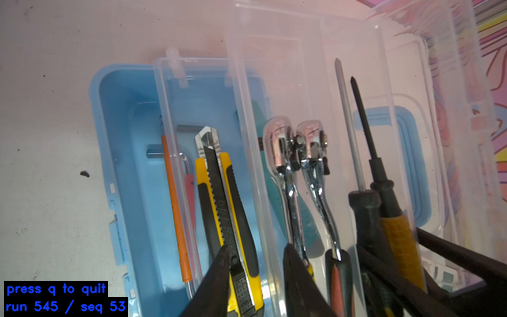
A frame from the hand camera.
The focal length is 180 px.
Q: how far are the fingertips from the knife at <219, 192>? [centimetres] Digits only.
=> 4.8
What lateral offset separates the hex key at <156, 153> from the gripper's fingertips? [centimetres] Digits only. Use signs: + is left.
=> +11.8
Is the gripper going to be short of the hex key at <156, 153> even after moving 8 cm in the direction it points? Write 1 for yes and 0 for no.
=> 1
